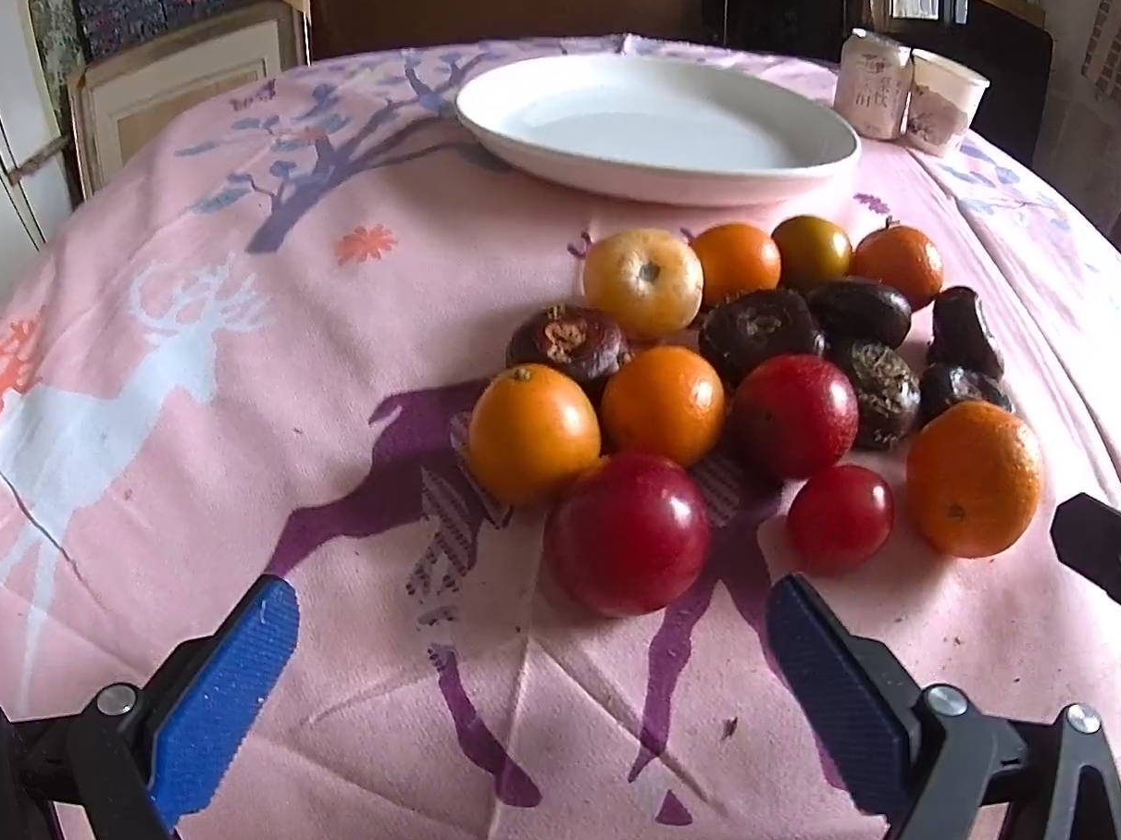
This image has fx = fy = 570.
For the counter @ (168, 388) versus the large red fruit, closer to the camera is the large red fruit.
For the large red fruit, the width is 0.040 m.
Taking depth into account, the large red fruit @ (627, 533) and the counter are 0.191 m apart.
